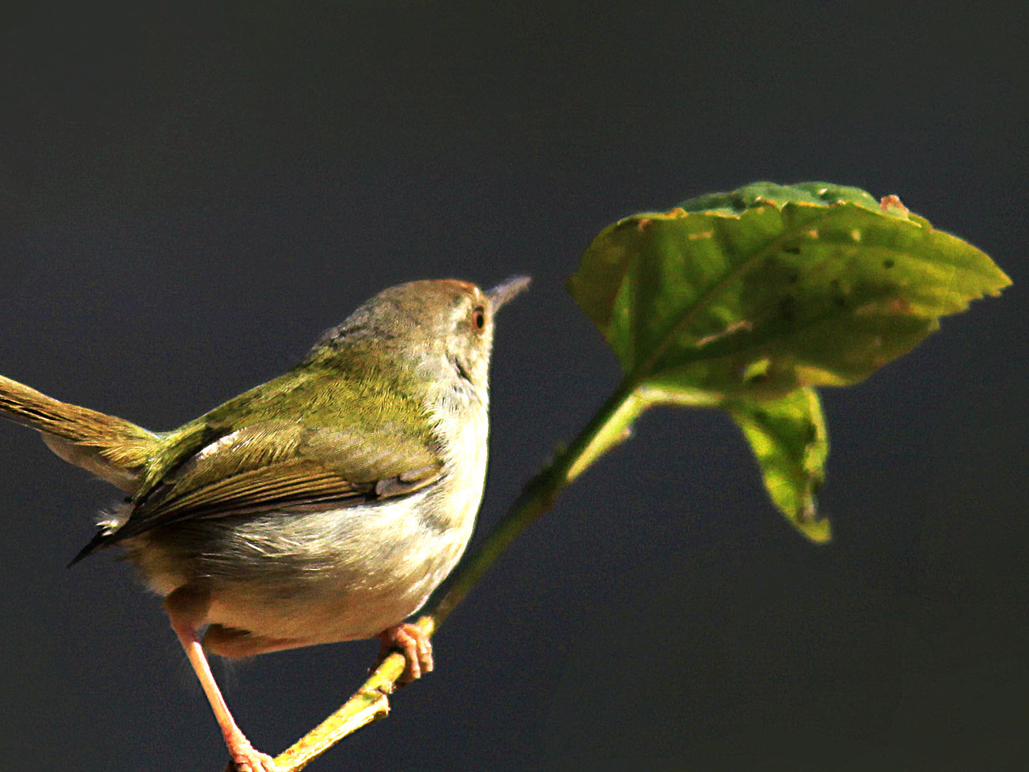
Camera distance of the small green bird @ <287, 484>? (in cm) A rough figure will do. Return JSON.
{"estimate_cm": 27}
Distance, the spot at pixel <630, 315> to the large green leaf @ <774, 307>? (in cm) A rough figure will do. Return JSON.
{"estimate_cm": 2}
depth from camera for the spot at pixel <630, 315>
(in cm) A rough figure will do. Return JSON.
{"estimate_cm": 25}
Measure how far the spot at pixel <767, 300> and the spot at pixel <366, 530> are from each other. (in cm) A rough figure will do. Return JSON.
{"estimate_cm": 7}
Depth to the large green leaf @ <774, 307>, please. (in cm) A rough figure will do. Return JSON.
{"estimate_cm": 24}
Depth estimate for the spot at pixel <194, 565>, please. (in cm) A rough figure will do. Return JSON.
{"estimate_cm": 26}
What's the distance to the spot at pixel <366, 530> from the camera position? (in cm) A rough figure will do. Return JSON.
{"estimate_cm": 26}
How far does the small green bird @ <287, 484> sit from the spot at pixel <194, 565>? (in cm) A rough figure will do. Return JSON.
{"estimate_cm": 2}
